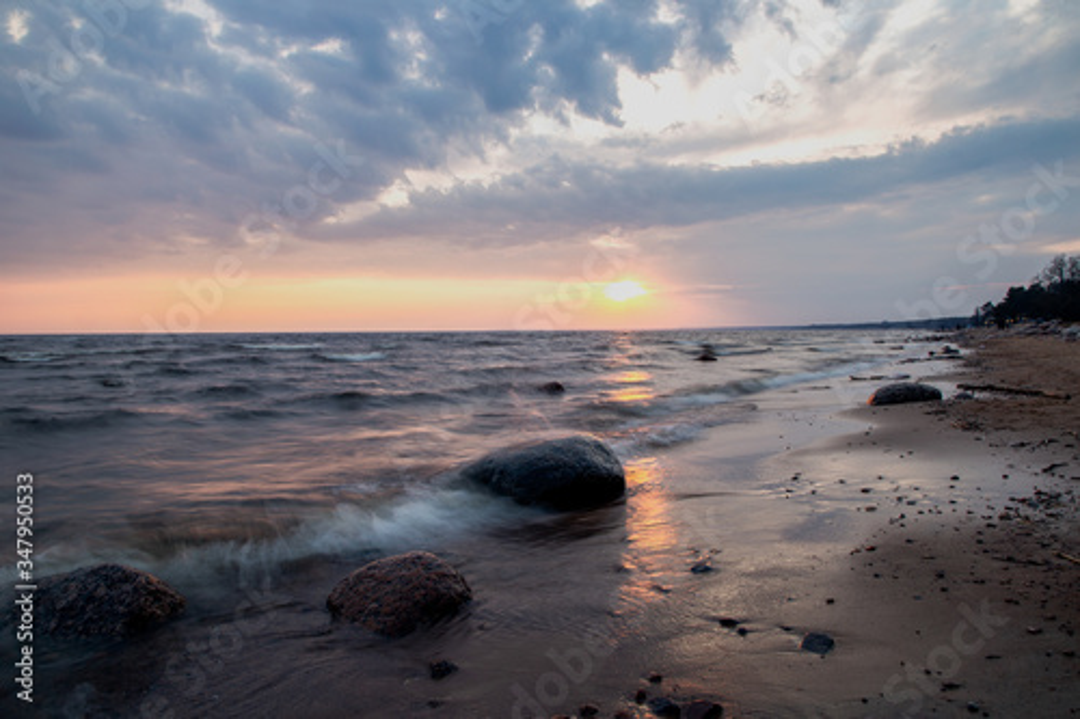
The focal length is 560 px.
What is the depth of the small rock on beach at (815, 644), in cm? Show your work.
Opposite edges: (802, 639), (834, 648)
Physical span ≈ 18.2 cm
Span in the image = sqrt((834 - 802)^2 + (648 - 639)^2) = 33 px
Distance from the camera = focal length * physical span / span in the image = 560 * 18.2 / 33 = 308.8 cm
